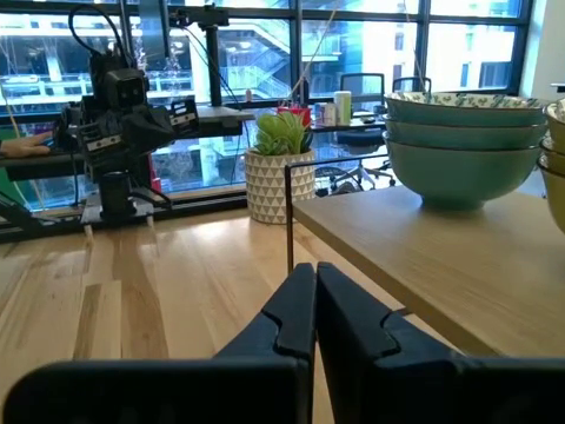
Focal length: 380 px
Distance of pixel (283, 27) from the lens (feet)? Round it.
11 ft.
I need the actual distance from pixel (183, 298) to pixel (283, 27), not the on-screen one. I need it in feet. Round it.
12 ft.
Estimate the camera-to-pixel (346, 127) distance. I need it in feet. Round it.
8 ft.
